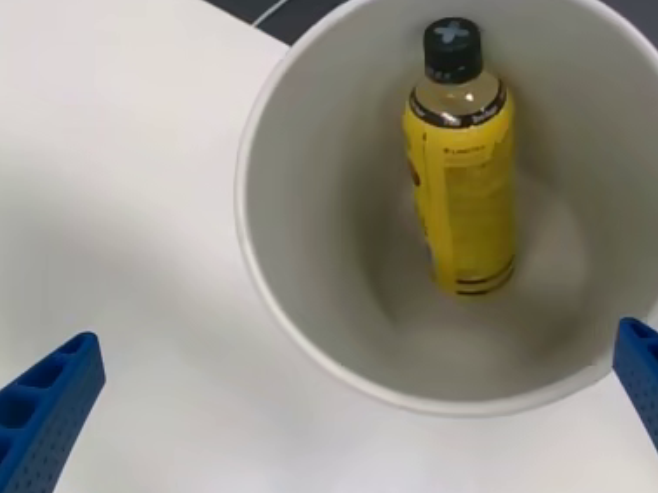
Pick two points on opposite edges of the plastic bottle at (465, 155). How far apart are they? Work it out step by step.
True span ≈ 6.1 cm
Opposite edges: (408, 157), (514, 155)
Span in pixels = √((514 − 408)² + (157 − 155)²) = 106 px
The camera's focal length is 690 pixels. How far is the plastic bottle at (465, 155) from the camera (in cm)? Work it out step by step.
Distance = focal length × true span ÷ span in pixels = 690 × 6.1 ÷ 106 = 39.7 cm
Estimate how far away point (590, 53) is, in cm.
33.8
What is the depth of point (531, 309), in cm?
47.5
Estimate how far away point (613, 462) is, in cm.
45.3
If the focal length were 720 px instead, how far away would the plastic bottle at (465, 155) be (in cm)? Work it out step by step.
Distance = focal length × true span ÷ span in pixels = 720 × 6.1 ÷ 106 = 41.4 cm
